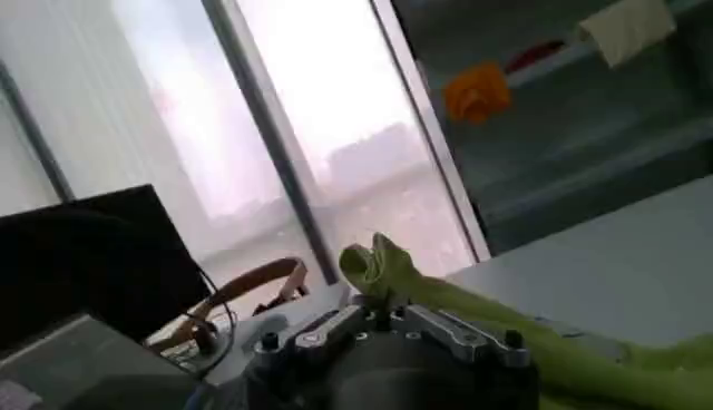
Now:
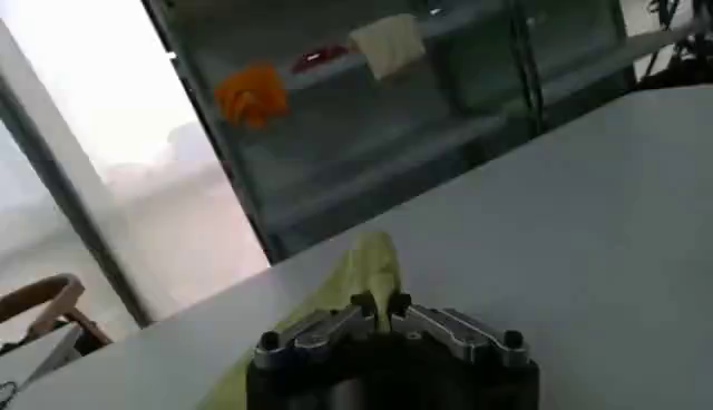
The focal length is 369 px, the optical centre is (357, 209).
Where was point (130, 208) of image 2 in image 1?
[340, 205]
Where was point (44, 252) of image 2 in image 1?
[275, 237]
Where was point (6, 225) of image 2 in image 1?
[254, 214]
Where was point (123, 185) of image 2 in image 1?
[335, 184]
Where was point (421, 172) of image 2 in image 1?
[644, 173]
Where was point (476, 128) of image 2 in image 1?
out of view
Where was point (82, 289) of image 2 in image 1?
[306, 270]
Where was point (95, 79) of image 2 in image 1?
[322, 96]
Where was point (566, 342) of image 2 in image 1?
out of view
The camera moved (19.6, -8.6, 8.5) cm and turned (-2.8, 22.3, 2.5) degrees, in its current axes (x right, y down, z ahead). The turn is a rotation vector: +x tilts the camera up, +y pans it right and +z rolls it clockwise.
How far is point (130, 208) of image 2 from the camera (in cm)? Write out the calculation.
In image 1: (340, 205)
Lens distortion: small
With the camera's turn undone = (340, 205) rotated by (2.8, -22.3, -2.5) degrees = (185, 190)
Parallax in x = 185 − 130 = 55 px
Pixels from centre = 185 − 357 = -172 px
Depth = (focal length × move right − pixels from centre × move ahead) / parallax = (369 × 19.6 − (-172) × 8.5) / 55 = (7232.4 − (-1462)) / 55 = 8694.4 / 55 = 158.1 cm
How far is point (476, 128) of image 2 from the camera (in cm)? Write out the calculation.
In image 1: out of view, so can't triangulate
Estimated depth ≈ 125.8 cm
